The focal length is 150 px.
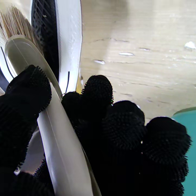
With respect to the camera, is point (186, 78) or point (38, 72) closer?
point (38, 72)

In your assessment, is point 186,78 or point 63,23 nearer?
point 63,23

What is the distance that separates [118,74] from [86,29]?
87 millimetres

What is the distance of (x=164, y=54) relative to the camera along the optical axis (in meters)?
0.198

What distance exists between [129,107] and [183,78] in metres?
0.169

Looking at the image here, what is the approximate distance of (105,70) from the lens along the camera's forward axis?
25.3 cm

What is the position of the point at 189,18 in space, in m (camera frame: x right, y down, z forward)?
(0.087, -0.076, 0.159)

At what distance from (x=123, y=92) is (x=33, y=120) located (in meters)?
0.229

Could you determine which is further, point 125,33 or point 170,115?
point 170,115

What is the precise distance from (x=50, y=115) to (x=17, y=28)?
10.0 cm

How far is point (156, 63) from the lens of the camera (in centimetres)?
21.2

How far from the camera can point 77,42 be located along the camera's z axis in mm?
161

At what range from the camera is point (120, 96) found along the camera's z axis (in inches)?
11.83

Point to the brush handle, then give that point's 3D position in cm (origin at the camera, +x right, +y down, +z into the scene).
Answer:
(50,131), at (-2.8, 1.9, 8.3)

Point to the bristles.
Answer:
(17,22)

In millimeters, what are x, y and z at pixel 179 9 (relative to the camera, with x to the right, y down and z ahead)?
(76, -83, 155)

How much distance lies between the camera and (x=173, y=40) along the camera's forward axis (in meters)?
0.180

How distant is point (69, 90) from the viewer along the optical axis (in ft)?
0.674

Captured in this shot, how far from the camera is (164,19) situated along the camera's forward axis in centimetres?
16.6
